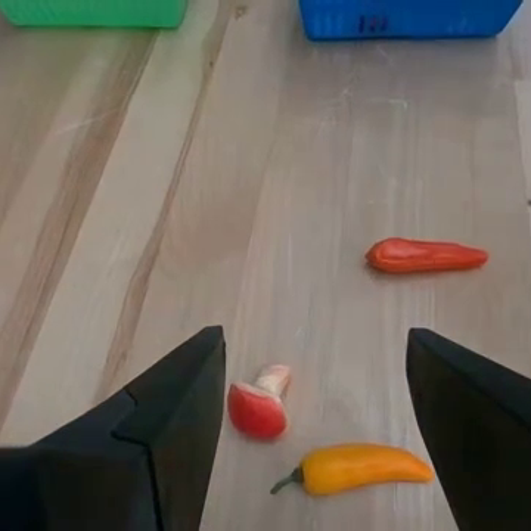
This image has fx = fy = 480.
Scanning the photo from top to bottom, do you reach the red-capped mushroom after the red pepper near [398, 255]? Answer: yes
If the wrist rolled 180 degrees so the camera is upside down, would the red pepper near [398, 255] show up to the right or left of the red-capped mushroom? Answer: left
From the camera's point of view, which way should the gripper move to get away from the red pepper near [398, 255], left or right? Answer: left
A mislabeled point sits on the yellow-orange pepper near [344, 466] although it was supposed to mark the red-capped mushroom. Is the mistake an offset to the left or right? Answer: right
